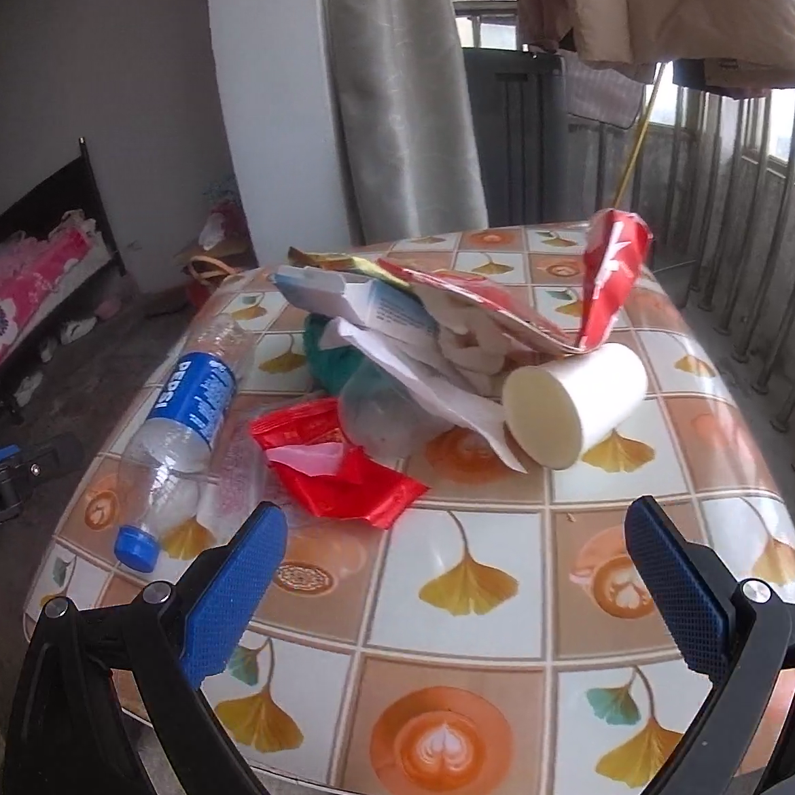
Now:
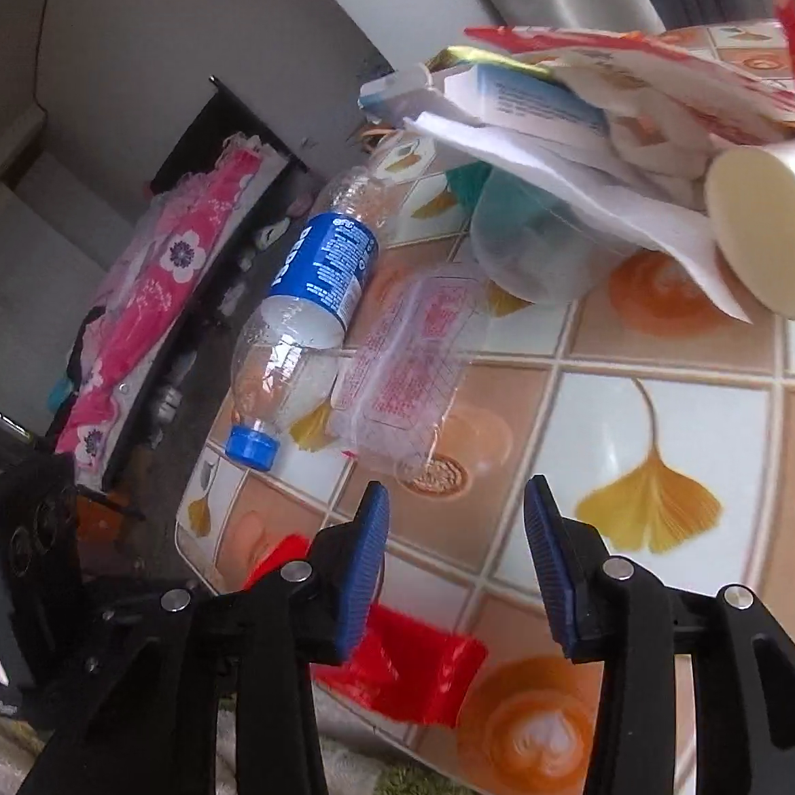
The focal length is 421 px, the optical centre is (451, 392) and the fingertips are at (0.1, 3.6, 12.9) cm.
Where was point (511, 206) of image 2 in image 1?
[369, 388]
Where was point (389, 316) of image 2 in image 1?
[243, 453]
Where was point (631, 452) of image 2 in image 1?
[452, 556]
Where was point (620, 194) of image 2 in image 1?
[443, 386]
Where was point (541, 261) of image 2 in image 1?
[381, 429]
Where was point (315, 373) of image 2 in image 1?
[184, 494]
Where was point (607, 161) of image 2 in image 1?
[434, 357]
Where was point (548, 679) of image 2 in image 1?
[429, 704]
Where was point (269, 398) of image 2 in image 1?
[150, 511]
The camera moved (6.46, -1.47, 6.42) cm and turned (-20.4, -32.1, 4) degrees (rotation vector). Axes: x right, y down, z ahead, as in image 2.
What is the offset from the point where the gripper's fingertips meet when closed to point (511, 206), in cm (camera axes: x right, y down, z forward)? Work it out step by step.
Same point in image 1: (369, 388)
Lens distortion: small
Without the rotation = (369, 388) rotated by (20.4, 32.1, -4) degrees = (613, 219)
Parallax in x = 613 - 511 = 102 px
Pixels from centre = 613 - 451 = 162 px
Depth = (focal length × move right - pixels from centre × move ahead) / parallax = (421 × 6.46 - 162 × 6.42) / 102 = (2719.66 - 1040.04) / 102 = 1679.62 / 102 = 16.5 cm
Right of the camera ≈ 2.6 cm
Down from the camera ≈ -7.9 cm
From the fingertips = (right, down, depth) - fingertips = (2.6, -7.9, 16.5) - (0.1, 3.6, 12.9) = (2.5, -11.5, 3.6) cm
Would closing now pinch that exact spot? no
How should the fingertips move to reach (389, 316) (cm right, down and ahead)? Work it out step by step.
Same point in image 1: (243, 453)
Lens distortion: too large to triangulate
Estimated depth ≈ 27.3 cm
Right of the camera = (x - centre x) × depth / focal length = (389 - 451) × 27.3 / 421 = -4.0 cm
Down from the camera = (y - centre y) × depth / focal length = (316 - 392) × 27.3 / 421 = -4.9 cm
From the fingertips = (right, down, depth) - fingertips = (-4.0, -4.9, 27.3) - (0.1, 3.6, 12.9) = (-4.1, -8.5, 14.4) cm
Would closing now pinch that exact spot? no
